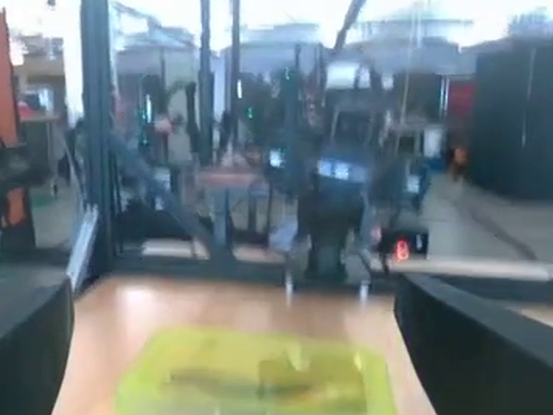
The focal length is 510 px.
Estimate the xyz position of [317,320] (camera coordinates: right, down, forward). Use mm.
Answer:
(49, 141, 643)

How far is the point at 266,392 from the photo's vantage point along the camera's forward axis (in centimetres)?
47.5

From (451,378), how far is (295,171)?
52.5 cm

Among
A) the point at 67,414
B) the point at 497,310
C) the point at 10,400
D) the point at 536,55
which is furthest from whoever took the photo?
the point at 536,55

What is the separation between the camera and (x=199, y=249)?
0.847 meters

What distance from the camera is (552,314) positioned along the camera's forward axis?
697mm

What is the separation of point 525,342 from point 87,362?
0.507 m

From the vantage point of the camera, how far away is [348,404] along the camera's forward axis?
1.518 ft

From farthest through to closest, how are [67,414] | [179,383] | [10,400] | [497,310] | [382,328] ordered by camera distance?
[382,328], [179,383], [67,414], [497,310], [10,400]

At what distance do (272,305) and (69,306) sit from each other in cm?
60.4

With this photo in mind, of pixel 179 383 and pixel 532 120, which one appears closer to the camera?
pixel 179 383

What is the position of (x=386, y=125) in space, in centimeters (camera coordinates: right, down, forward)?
(12.9, -9.9, 64.1)

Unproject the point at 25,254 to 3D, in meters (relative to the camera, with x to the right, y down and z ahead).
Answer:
(-0.440, 0.082, 0.832)

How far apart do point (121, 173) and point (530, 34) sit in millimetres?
4396

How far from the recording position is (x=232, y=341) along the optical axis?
1.598ft

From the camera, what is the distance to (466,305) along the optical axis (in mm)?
93

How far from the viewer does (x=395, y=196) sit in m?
0.592

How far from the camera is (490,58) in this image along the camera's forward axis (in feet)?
14.549

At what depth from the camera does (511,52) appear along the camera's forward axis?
4.433 meters

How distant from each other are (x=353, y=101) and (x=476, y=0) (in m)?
4.117

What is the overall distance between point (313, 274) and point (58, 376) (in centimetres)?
69.1

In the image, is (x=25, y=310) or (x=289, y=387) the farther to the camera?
(x=289, y=387)

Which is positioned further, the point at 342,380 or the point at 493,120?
the point at 493,120
